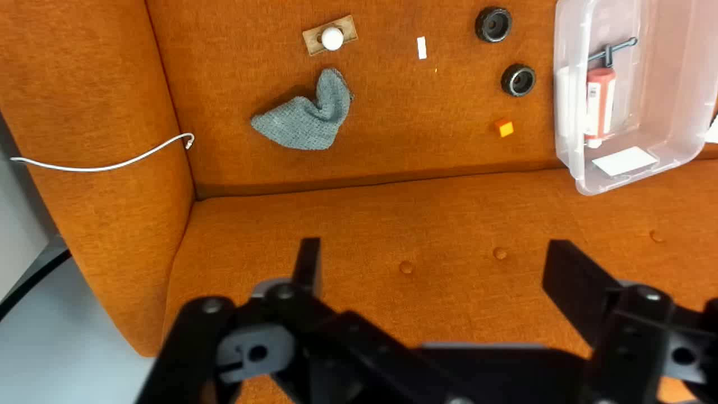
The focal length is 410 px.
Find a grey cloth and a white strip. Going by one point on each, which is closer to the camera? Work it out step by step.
Grey cloth: pixel (303, 124), depth ≈ 73.0 cm
White strip: pixel (631, 159), depth ≈ 86.5 cm
Compare the depths: 73.0 < 86.5
Closer: grey cloth
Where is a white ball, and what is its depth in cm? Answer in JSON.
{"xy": [332, 37], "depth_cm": 70.5}
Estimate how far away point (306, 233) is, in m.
0.764
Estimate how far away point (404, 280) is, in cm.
68.0
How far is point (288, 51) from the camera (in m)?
0.722
